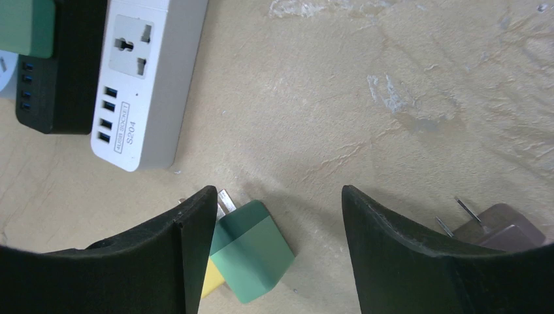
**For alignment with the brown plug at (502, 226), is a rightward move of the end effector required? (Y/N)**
Y.

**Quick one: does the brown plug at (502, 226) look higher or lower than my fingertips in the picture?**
Lower.

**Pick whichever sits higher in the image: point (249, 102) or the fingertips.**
Point (249, 102).

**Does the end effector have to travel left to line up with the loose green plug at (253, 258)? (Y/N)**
Y.

